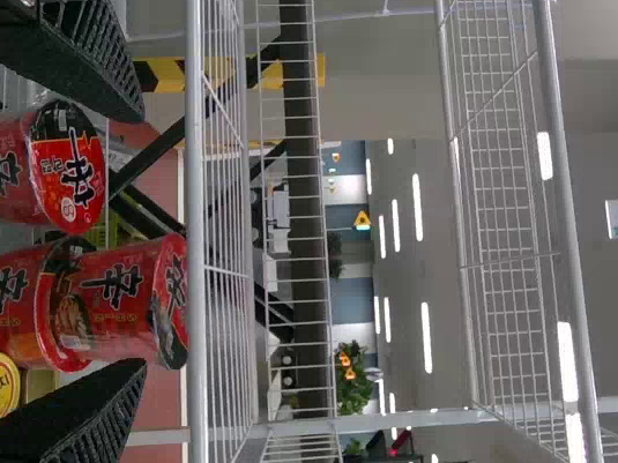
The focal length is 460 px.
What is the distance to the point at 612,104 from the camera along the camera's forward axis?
2.04m

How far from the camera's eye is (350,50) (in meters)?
1.68

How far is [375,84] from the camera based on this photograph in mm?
1776

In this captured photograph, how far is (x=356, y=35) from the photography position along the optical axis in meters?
1.69

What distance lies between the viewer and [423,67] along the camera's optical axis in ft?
5.46

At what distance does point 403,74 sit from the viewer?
1.70 metres

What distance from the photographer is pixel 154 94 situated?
5.852 feet

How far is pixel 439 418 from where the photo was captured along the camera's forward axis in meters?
0.55

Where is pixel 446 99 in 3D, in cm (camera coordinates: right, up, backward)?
(18.6, 17.8, -60.8)

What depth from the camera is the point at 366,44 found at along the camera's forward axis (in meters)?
1.68
